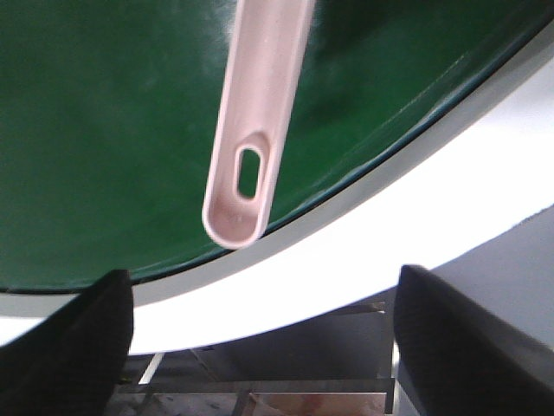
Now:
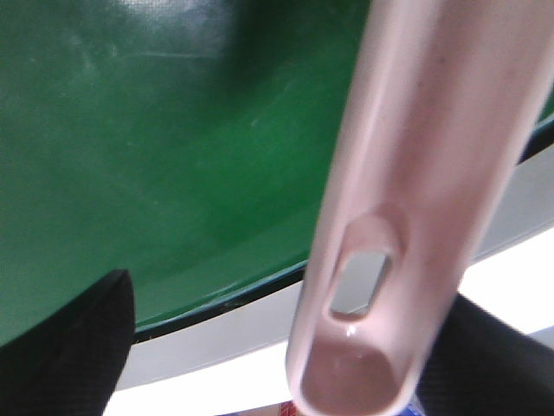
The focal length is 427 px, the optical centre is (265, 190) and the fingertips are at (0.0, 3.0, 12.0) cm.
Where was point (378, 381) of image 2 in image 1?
[249, 227]
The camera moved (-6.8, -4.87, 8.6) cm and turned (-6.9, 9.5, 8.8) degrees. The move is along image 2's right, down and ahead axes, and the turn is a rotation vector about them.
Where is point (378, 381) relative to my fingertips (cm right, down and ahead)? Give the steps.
In image 1: (249, 227)
Lens distortion: small
Corrected for the turn = (249, 227) rotated by (6.9, -9.5, -8.8) degrees = (179, 183)
Parallax in x = 179 - 378 = -199 px
Pixels from centre = 179 - 265 = -86 px
Depth = (focal length · move right - pixels from centre · move ahead) / parallax = (427 · (-6.8) - (-86) · 8.6) / (-199) = (-2903.6 - (-739.6)) / (-199) = -2164 / (-199) = 10.9 cm
Right of the camera = (x - centre x) · depth / focal length = (378 - 265) · 10.9 / 427 = 2.9 cm
Down from the camera = (y - centre y) · depth / focal length = (381 - 190) · 10.9 / 427 = 4.9 cm
Offset = (right, down, depth) - fingertips = (2.9, 4.9, 10.9) - (0.0, 3.0, 12.0) = (2.9, 1.9, -1.1) cm
If I closed now, would that point be between the fingertips? maybe
